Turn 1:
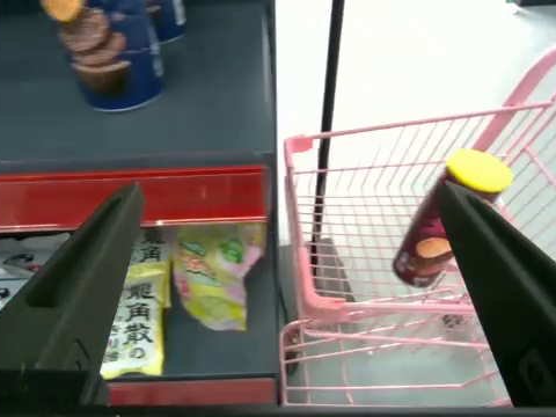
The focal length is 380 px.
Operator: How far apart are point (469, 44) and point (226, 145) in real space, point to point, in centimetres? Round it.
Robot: 252 cm.
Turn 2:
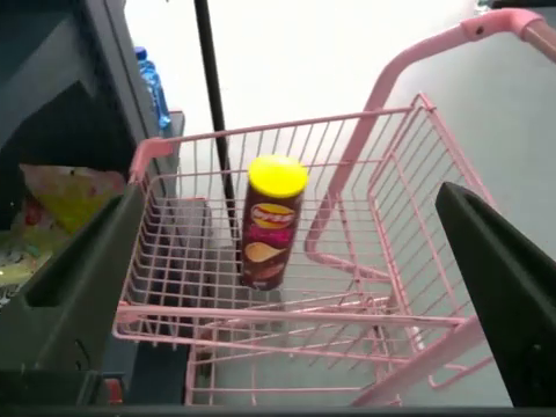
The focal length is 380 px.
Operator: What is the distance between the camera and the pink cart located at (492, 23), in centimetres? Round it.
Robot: 52 cm.
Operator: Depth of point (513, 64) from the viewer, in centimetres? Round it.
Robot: 212 cm.
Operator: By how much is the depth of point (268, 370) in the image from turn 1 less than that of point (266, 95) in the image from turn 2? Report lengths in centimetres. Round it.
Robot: 147 cm.
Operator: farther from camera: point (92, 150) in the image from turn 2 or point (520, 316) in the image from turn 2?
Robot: Point (92, 150) in the image from turn 2.
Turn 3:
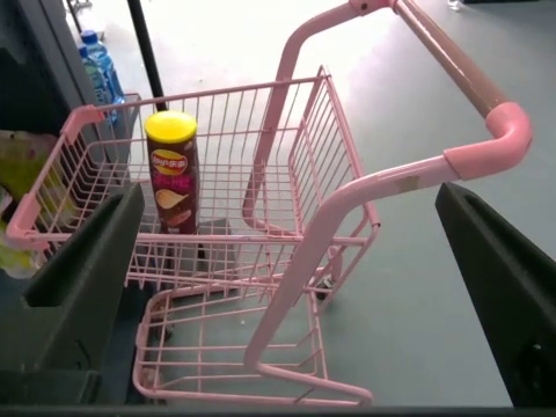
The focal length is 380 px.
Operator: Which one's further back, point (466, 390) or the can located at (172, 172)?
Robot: Point (466, 390).
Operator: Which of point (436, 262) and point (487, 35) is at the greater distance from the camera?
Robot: Point (487, 35).
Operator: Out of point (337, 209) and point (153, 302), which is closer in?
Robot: Point (337, 209).
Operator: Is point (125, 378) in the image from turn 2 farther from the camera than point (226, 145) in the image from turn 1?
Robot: Yes.
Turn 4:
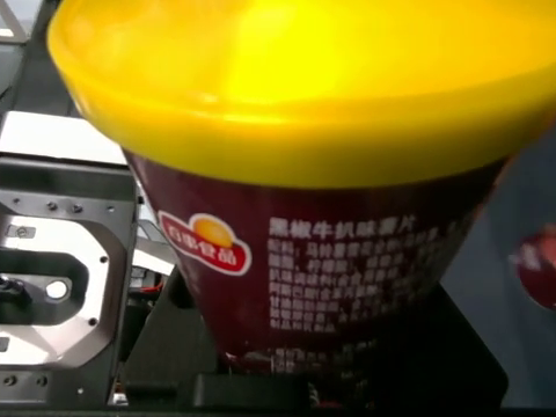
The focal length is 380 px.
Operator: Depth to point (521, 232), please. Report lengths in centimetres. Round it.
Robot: 30 cm.
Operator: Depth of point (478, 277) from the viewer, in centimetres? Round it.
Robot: 28 cm.
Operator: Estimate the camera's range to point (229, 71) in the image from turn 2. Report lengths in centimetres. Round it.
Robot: 216 cm.
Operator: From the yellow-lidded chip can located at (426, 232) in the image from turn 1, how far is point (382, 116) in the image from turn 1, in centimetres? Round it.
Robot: 148 cm.
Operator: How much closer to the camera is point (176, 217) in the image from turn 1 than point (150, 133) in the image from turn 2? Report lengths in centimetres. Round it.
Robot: 41 cm.
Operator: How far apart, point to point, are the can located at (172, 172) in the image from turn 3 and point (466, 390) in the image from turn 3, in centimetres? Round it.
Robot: 96 cm.
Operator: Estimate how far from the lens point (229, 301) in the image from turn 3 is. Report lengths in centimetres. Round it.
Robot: 113 cm.
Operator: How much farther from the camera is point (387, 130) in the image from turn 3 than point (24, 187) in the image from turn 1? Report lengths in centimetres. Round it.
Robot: 156 cm.
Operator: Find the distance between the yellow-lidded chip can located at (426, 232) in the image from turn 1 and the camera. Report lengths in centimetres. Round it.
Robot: 48 cm.
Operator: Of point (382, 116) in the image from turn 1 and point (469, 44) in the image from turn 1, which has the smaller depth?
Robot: Point (382, 116) in the image from turn 1.
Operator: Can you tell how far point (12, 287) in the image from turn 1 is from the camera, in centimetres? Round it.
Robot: 54 cm.
